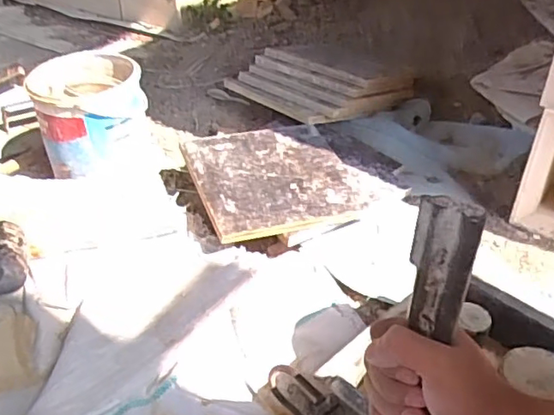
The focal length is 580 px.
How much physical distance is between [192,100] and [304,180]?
0.410 m

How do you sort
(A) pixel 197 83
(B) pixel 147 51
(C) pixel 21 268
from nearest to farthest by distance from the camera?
1. (C) pixel 21 268
2. (A) pixel 197 83
3. (B) pixel 147 51

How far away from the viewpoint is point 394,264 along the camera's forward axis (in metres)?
0.844

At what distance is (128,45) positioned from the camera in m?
1.436

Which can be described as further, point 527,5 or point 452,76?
point 527,5

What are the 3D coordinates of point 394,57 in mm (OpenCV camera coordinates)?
(286, -365, 1403)

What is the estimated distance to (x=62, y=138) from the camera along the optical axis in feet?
2.923

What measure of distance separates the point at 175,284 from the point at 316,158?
1.028 ft

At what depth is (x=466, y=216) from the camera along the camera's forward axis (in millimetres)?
311

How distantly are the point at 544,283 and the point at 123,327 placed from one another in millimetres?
573

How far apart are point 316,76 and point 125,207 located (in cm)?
44.5

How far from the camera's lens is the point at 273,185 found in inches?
34.70

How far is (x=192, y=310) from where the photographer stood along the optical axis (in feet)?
2.426

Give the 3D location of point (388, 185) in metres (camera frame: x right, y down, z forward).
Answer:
(0.181, -0.035, 0.937)

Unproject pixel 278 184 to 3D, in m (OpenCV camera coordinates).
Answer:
(0.002, -0.035, 0.883)

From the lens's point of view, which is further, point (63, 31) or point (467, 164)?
point (63, 31)

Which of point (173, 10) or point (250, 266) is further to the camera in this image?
point (173, 10)

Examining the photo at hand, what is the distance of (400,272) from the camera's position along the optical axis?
2.725 ft

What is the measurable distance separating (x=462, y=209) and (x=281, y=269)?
0.502 meters

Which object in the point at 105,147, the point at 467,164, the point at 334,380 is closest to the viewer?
the point at 334,380

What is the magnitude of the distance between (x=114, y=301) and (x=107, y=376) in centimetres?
12.0

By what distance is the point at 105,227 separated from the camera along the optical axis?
85.7 cm

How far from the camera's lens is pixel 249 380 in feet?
2.287
